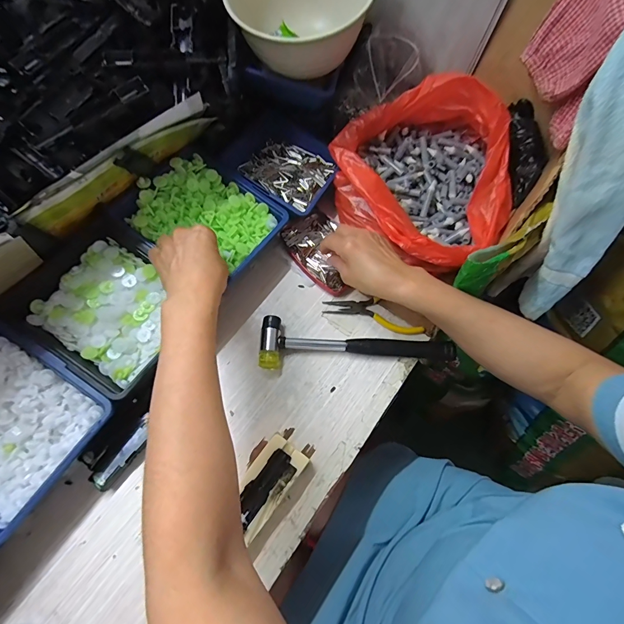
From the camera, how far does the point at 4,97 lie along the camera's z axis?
32.7cm

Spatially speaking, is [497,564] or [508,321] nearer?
[497,564]

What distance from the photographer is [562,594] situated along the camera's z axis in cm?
21.6

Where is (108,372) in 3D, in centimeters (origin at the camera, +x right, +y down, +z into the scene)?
(-21.5, 6.4, 37.0)

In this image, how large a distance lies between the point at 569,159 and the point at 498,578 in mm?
357

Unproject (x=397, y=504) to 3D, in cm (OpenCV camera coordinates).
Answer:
(11.0, 24.5, 44.5)

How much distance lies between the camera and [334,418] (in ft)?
1.308

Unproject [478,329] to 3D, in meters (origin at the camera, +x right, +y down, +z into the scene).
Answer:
(0.171, 0.018, 0.359)

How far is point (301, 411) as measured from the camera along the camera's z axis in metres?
0.400

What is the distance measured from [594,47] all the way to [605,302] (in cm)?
28.6

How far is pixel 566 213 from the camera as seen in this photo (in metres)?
0.347

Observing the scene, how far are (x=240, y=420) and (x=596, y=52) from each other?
1.679 ft

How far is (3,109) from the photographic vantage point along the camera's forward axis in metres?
0.324

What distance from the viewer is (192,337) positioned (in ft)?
0.897

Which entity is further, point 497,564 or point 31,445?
point 31,445

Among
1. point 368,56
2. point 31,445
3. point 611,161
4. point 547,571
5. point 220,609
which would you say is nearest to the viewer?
point 220,609

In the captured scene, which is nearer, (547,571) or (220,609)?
(220,609)

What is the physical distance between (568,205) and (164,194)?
0.441 m

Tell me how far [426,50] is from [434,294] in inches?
13.94

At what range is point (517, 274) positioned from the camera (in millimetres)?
446

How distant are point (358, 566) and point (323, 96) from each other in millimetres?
589

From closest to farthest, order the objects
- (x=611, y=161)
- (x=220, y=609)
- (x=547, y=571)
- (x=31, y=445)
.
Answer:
(x=220, y=609) → (x=547, y=571) → (x=611, y=161) → (x=31, y=445)

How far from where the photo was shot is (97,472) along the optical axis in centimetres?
35.5
